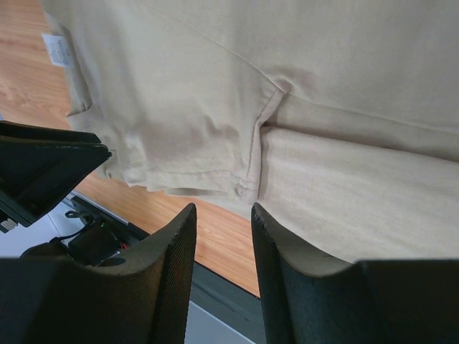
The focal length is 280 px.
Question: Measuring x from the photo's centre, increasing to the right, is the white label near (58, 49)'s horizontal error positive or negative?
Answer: Negative

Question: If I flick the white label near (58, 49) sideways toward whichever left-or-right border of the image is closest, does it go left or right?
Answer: Left

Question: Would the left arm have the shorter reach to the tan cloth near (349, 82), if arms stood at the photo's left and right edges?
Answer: No

